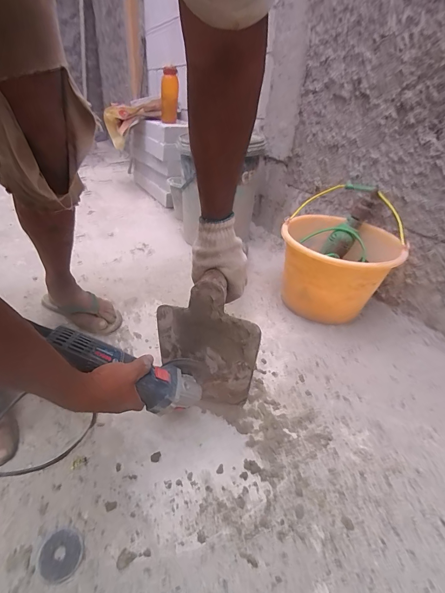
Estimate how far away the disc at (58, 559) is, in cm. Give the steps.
Opposite edges: (60, 529), (60, 582)
Actual size ≈ 7.4 cm
Size in the image = 582 - 529 = 53 px
Focal length ≈ 320 px
Distance = focal length × actual size / size in the image = 320 × 7.4 / 53 = 44.7 cm
